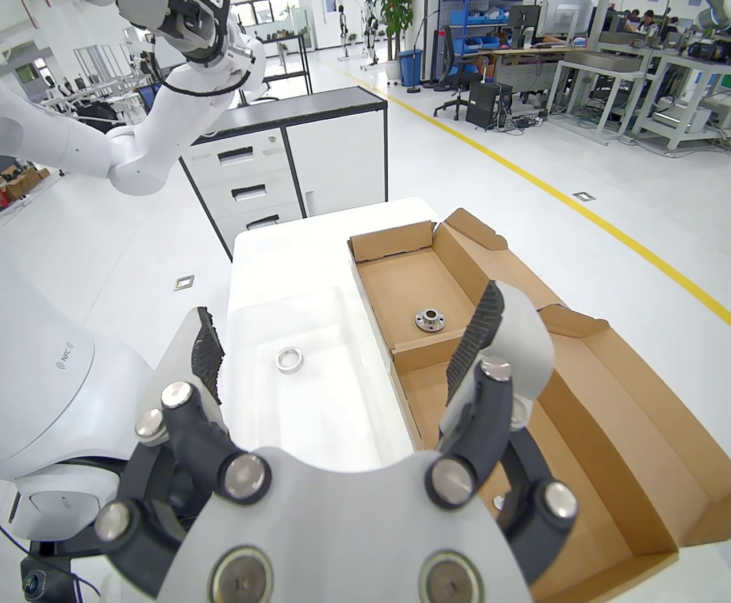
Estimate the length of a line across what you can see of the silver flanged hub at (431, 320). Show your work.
Real size ≈ 5.6 cm
Edge pixels: (415, 320), (444, 320)
Size in the image = 444 − 415 = 29 px
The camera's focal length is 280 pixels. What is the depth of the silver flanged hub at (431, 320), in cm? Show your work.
Distance = focal length × real size ÷ size in the image = 280 × 5.6 ÷ 29 = 54.1 cm
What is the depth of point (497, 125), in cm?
303.1
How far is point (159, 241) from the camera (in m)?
2.17
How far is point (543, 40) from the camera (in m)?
3.05
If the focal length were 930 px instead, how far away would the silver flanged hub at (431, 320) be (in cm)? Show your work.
Distance = focal length × real size ÷ size in the image = 930 × 5.6 ÷ 29 = 179.6 cm
